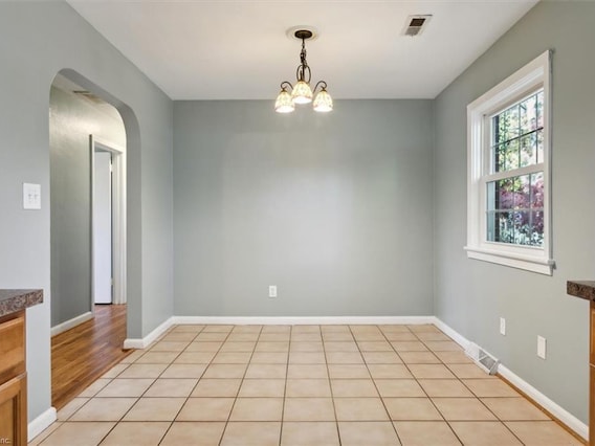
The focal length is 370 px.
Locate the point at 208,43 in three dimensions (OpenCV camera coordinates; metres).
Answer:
(-0.65, -1.32, 2.73)

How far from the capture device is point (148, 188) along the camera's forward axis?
11.3 ft

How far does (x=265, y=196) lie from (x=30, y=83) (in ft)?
7.73

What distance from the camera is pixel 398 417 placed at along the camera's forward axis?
6.84 ft

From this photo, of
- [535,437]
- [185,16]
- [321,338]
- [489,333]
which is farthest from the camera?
[321,338]

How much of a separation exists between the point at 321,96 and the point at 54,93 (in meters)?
2.75

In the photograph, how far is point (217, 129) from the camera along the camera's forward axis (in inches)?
159

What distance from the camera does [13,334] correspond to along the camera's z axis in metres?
1.10

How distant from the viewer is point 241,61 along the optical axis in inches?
120

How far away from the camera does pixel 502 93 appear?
257 centimetres

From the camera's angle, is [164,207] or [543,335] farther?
[164,207]

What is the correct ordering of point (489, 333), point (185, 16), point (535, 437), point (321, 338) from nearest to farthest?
point (535, 437), point (185, 16), point (489, 333), point (321, 338)

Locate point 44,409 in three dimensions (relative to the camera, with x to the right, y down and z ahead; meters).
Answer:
(-1.38, 1.02, 2.06)

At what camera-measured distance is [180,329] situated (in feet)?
12.7

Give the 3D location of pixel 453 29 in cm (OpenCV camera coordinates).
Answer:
(107, -133, 250)

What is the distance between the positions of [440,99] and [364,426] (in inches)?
126

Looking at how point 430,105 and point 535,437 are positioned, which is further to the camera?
point 430,105

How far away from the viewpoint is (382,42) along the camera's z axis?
269cm

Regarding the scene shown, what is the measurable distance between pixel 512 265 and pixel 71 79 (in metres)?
3.19

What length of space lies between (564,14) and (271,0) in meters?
1.63

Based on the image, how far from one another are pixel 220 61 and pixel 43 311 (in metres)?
2.20

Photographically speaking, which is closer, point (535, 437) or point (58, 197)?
point (535, 437)

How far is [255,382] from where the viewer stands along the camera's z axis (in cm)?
257
